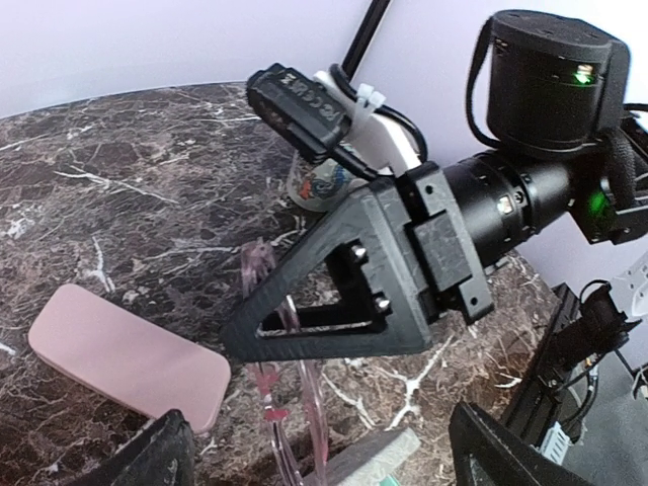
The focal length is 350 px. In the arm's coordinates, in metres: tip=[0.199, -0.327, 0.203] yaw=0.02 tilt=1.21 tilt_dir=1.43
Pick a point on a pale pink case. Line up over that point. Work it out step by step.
Pale pink case: at (134, 361)
Where the gripper would land: (229, 475)
Gap right in the image ≈ -0.086 m
Gap up in the image ≈ 0.069 m
Image right, in the arm's axes = (cos(yaw), sin(yaw)) = (cos(0.02), sin(0.02)) = (1.000, 0.020)
Image up, in the arm's axes = (-sin(yaw), cos(yaw)) = (-0.020, 1.000)
Move = gap right * image right + gap up * image up = -0.086 * (1.000, 0.020) + 0.069 * (-0.020, 1.000) = (-0.087, 0.067) m
Goal = tip + move = (0.199, -0.327) + (-0.087, 0.067) = (0.112, -0.260) m
Length of the move = sqrt((-0.087)^2 + 0.067^2) = 0.110 m
Already lined up (within 0.02 m)? 0.110 >= 0.02, so no
